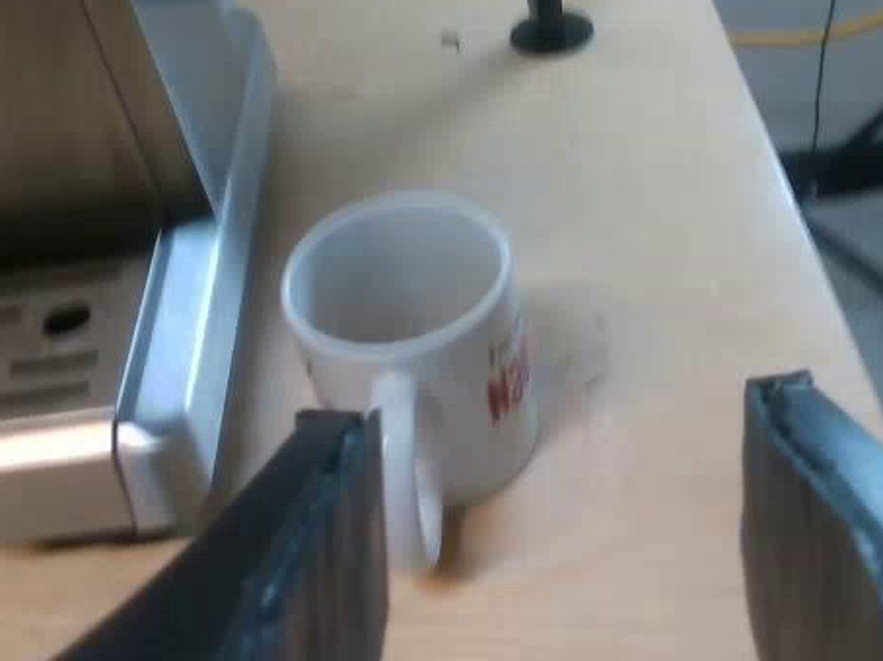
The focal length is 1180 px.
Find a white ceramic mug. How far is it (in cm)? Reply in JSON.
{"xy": [399, 306], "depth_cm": 47.8}
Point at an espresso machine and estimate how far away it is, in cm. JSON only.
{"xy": [84, 98], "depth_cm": 48.1}
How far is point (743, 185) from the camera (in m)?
0.59
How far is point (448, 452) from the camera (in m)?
0.43
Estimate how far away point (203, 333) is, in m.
0.47
